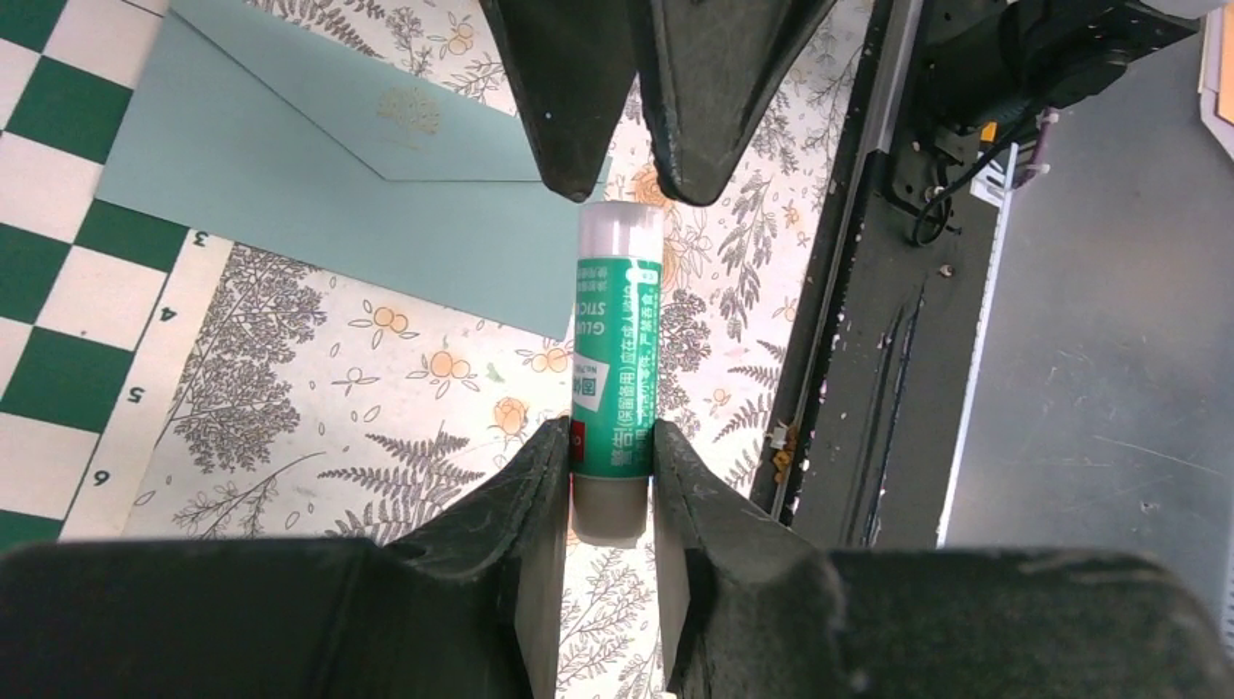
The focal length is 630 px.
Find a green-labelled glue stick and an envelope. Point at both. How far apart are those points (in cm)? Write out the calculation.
Green-labelled glue stick: at (619, 224), depth ≈ 13.3 cm
Envelope: at (293, 149), depth ≈ 29.8 cm
Offset across the image ≈ 17.2 cm
Depth offset = 29.8 - 13.3 = 16.5 cm
Distance = √(offset across the image² + depth offset²) = √(17.2² + 16.5²) = 23.8 cm
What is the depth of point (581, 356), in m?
0.138
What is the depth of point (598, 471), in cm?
13.6
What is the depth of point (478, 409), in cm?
32.4
